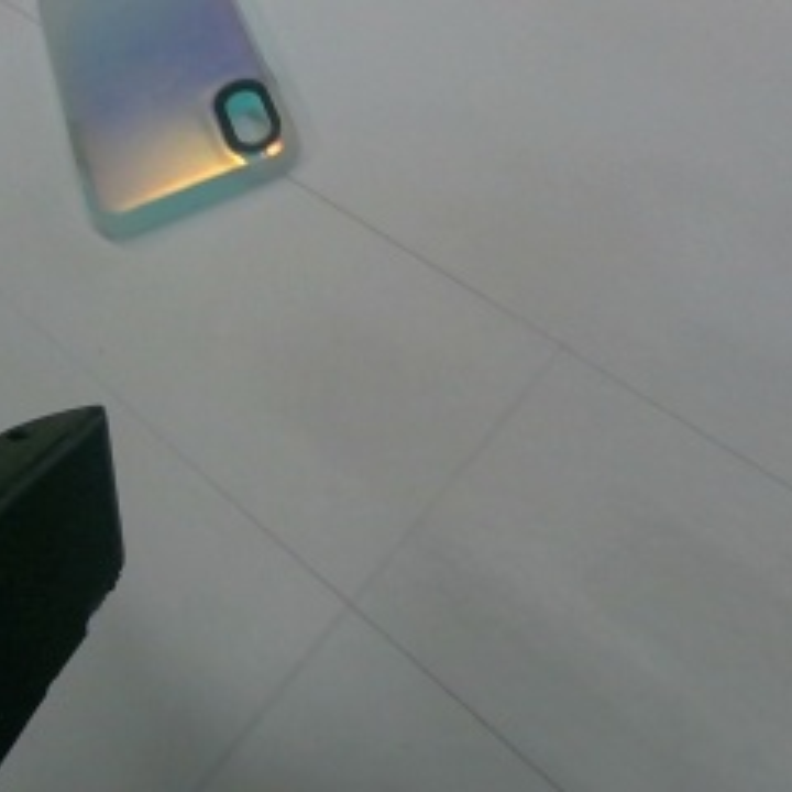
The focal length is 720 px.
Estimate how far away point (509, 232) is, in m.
0.223
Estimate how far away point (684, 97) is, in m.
0.235
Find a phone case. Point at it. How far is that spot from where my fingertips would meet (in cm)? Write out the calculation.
Where the fingertips would meet: at (458, 437), depth: about 11.2 cm
Phone case: at (183, 133), depth: about 24.5 cm
Forward = object depth - fingertip depth = 24.5 - 11.2 = 13.3 cm
Right of the fingertips: about -8.3 cm
Down from the fingertips: about -9.6 cm
Straight-line distance = sqrt(forward^2 + right^2 + down^2) = sqrt(13.3^2 + (-8.3)^2 + (-9.6)^2) = 18.4 cm
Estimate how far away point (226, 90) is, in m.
0.249
